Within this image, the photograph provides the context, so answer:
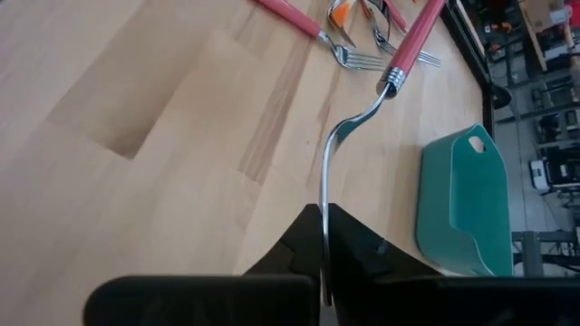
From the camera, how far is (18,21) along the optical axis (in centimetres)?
14.7

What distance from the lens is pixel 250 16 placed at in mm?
258

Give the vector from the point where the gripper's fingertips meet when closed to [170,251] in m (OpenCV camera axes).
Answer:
(-0.084, 0.035, 0.067)

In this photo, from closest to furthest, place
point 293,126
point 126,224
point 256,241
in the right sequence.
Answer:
1. point 126,224
2. point 256,241
3. point 293,126

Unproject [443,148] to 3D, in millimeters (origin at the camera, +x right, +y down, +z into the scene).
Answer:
(212, -21, 409)

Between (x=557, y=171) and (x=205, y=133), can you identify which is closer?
(x=205, y=133)

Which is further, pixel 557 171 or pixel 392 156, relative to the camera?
pixel 557 171

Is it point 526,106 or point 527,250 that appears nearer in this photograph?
point 527,250

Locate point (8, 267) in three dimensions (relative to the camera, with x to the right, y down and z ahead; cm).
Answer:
(-12.5, 4.6, 12.8)

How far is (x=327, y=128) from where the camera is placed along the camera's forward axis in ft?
0.996

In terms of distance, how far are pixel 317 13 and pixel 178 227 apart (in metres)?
0.272

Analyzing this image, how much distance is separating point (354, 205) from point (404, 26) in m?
0.328

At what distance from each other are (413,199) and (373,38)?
0.752 ft

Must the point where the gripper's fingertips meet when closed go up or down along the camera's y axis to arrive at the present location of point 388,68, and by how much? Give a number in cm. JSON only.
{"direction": "up", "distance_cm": 5.8}

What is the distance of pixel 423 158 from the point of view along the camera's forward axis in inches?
16.95

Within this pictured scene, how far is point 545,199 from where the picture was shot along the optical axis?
3.948 m

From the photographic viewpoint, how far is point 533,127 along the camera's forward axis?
3.835 meters

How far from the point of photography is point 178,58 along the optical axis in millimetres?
204

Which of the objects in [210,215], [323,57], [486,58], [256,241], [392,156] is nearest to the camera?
[210,215]

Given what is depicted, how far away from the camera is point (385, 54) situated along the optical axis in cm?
41.9

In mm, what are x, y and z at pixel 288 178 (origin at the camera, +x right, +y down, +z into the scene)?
(-3, 14, 254)

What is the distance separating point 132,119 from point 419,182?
376 millimetres

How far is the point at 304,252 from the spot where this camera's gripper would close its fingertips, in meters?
0.042

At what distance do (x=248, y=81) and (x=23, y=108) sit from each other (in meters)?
0.145

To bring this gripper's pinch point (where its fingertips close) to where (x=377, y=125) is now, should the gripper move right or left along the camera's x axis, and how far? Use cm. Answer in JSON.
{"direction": "right", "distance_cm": 9.8}

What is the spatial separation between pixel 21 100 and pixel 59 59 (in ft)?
0.098

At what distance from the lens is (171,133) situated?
19.0 centimetres
